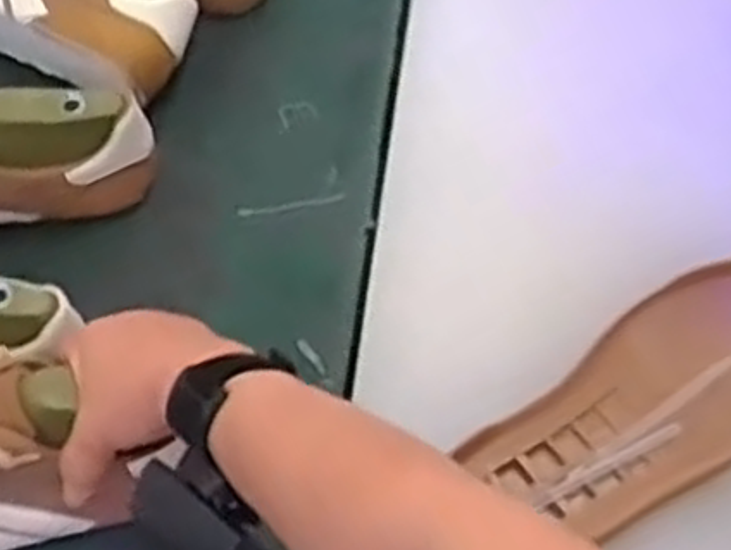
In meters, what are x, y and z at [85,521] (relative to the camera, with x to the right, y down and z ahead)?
(-0.158, 0.140, 0.656)

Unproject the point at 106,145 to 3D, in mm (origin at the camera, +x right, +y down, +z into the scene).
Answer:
(-163, -82, 735)

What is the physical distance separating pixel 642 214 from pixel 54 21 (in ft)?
1.56

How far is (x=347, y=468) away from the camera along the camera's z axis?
0.45 metres

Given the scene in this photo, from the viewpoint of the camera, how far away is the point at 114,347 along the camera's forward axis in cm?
61.8

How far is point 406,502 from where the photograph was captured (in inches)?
16.42

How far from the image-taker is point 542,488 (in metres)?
0.64

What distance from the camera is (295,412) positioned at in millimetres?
477

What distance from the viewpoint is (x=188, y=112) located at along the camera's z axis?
33.63 inches

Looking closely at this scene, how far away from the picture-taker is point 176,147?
834 millimetres

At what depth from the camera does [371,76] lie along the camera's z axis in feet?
2.81

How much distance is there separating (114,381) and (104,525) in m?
0.10

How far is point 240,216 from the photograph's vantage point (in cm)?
80.5

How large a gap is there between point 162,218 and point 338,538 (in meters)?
0.41

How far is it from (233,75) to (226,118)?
0.136 ft

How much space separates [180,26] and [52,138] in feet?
0.50

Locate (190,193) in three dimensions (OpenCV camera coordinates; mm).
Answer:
(-121, -56, 816)
